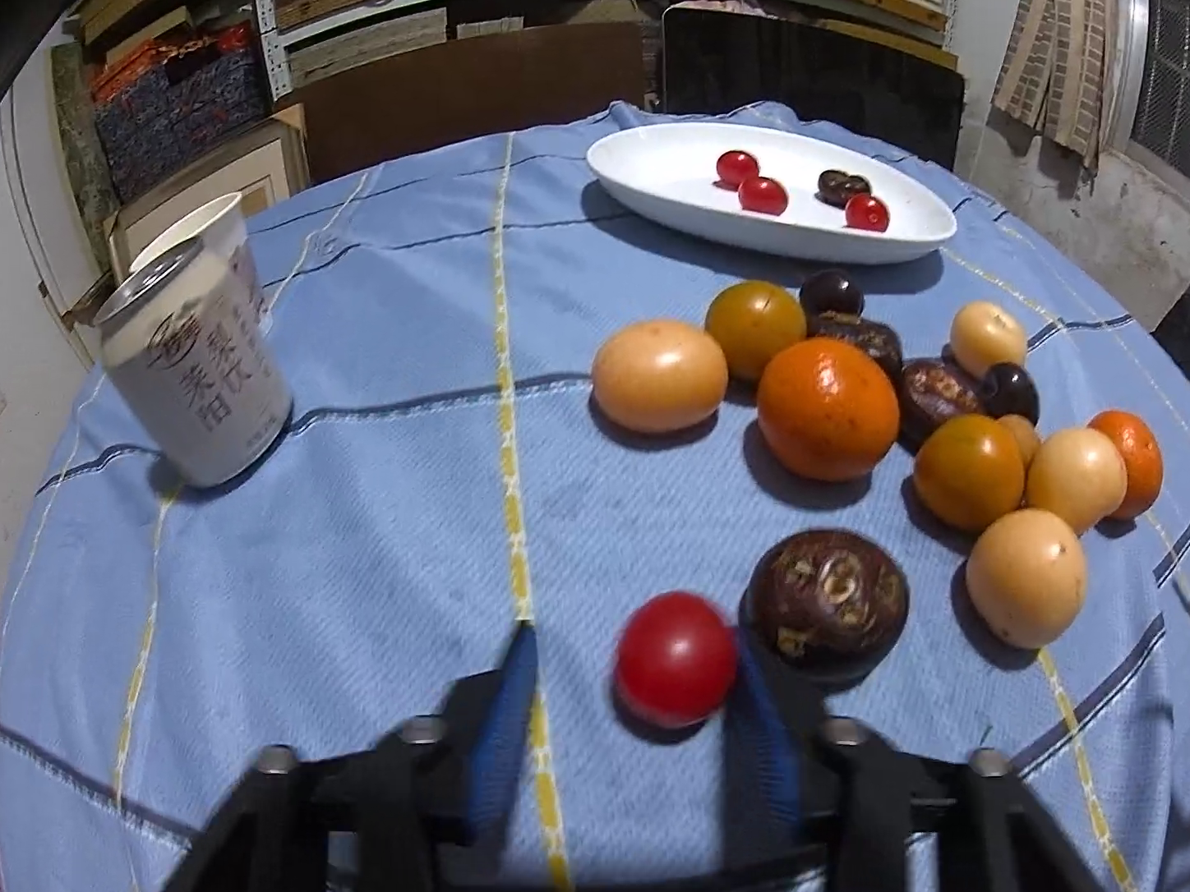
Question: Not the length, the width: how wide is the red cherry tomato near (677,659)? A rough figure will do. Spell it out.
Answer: three centimetres

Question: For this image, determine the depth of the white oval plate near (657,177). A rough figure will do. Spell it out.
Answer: thirty-one centimetres

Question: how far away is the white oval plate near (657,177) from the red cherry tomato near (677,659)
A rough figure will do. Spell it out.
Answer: thirty-four centimetres

